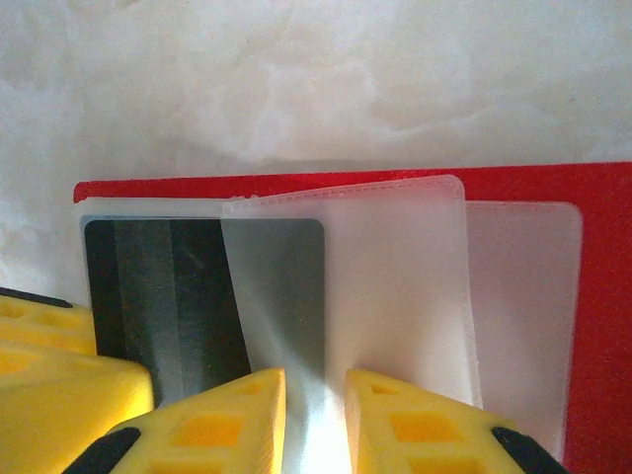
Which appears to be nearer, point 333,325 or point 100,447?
point 100,447

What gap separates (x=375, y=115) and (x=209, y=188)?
4.9 cm

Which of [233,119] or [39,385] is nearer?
[39,385]

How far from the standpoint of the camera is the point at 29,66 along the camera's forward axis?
14.3 centimetres

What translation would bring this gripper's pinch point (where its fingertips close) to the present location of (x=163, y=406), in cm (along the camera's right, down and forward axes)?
(-4.0, 0.7, 0.6)

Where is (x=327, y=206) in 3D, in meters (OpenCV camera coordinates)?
(0.002, -0.008, 0.085)

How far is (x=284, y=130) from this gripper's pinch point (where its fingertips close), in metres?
0.063

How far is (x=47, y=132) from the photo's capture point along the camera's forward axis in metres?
0.144

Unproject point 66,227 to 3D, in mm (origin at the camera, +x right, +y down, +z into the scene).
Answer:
(-95, -5, 147)

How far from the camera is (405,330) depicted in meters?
0.081

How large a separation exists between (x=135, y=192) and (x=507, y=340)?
4.31 inches

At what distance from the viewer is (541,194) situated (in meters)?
0.070

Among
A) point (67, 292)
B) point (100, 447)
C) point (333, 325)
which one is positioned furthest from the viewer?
point (67, 292)

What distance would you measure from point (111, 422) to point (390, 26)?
0.102m

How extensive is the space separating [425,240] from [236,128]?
0.056 metres

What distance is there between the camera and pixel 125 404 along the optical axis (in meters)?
0.086

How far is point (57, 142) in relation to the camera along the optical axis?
0.465 ft

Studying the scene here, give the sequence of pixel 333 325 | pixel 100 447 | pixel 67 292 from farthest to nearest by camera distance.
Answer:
1. pixel 67 292
2. pixel 333 325
3. pixel 100 447

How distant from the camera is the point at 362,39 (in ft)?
0.267

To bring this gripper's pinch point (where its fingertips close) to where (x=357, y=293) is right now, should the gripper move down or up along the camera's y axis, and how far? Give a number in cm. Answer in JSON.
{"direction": "up", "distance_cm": 2.4}

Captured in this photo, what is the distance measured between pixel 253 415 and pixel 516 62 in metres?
0.078

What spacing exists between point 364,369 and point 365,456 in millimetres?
21

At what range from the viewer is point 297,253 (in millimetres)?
86

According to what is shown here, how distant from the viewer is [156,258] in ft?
0.306

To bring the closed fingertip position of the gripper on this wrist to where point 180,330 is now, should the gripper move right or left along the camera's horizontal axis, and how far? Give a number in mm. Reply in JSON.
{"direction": "left", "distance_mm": 34}

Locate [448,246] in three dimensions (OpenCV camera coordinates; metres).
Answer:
(0.026, 0.001, 0.077)

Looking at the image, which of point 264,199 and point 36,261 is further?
point 36,261
